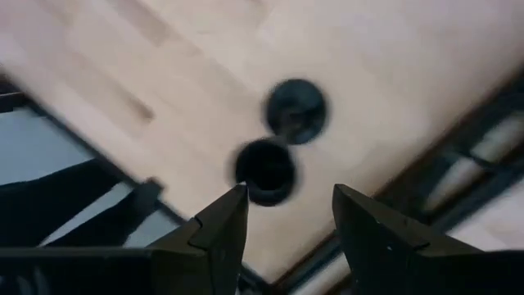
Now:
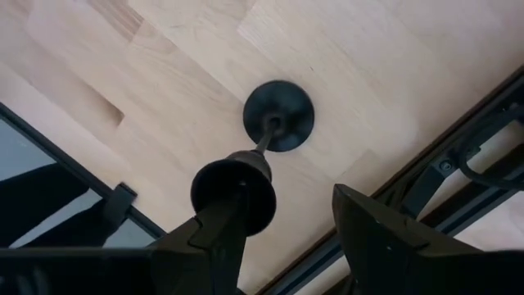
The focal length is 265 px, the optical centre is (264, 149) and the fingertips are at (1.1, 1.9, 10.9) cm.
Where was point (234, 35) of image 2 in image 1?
[254, 37]
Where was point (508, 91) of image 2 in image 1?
[512, 83]
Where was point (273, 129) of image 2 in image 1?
[292, 123]
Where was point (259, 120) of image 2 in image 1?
[279, 116]
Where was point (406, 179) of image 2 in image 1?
[418, 170]
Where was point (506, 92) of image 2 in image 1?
[511, 84]
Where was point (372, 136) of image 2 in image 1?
[382, 130]
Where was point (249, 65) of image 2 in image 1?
[268, 65]
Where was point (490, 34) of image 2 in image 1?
[495, 31]
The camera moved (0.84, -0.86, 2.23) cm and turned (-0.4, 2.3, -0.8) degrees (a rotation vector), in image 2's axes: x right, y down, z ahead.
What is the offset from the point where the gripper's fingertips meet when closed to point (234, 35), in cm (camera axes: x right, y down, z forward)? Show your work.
Match in image 1: (254, 37)
Lens distortion: small
Without the rotation = (254, 37) rotated by (0.4, -2.3, 0.8) degrees = (245, 34)
Parallax in x = 245 - 234 = 11 px
Pixels from centre = 245 - 264 = -19 px
Depth = (focal length × move right - pixels from centre × move ahead) / parallax = (265 × 0.84 - (-19) × 2.23) / 11 = (222.6 - (-42.37)) / 11 = 264.97 / 11 = 24.1 cm
Right of the camera = (x - centre x) × depth / focal length = (234 - 264) × 24.1 / 265 = -2.7 cm
Down from the camera = (y - centre y) × depth / focal length = (35 - 149) × 24.1 / 265 = -10.4 cm
From the fingertips = (right, down, depth) - fingertips = (-2.7, -10.4, 24.1) - (1.1, 1.9, 10.9) = (-3.8, -12.3, 13.2) cm
Would the fingertips close on that exact spot? no
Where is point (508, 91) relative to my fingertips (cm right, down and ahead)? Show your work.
Match in image 1: (512, 83)
Lens distortion: small
Without the rotation = (512, 83) rotated by (0.4, -2.3, 0.8) degrees = (494, 87)
Parallax in x = 494 - 508 = -14 px
Pixels from centre = 494 - 264 = 230 px
Depth = (focal length × move right - pixels from centre × move ahead) / parallax = (265 × 0.84 - 230 × 2.23) / (-14) = (222.6 - 512.9) / (-14) = -290.3 / (-14) = 20.7 cm
Right of the camera ≈ 19.3 cm
Down from the camera ≈ -4.6 cm
From the fingertips = (right, down, depth) - fingertips = (19.3, -4.6, 20.7) - (1.1, 1.9, 10.9) = (18.2, -6.5, 9.8) cm
Would the fingertips close on that exact spot? no
